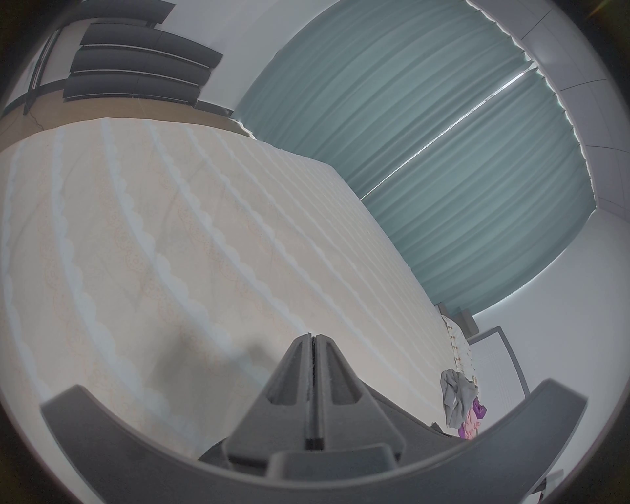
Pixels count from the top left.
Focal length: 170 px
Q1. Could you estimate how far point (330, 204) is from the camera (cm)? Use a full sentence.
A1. Along the camera's viewing axis, point (330, 204) is 56.6 cm out.

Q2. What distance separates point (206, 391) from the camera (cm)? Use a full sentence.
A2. The camera is separated from point (206, 391) by 9.9 cm.

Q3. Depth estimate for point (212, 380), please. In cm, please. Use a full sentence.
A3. Point (212, 380) sits 10.8 cm from the camera.

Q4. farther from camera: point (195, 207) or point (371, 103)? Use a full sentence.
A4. Comparing how far point (195, 207) and point (371, 103) are from the camera, the farther is point (371, 103).

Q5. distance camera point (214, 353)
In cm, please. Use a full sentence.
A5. Point (214, 353) is at a depth of 12.3 cm.

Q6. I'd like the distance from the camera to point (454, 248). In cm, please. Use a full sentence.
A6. Point (454, 248) has a depth from the camera of 125.6 cm.

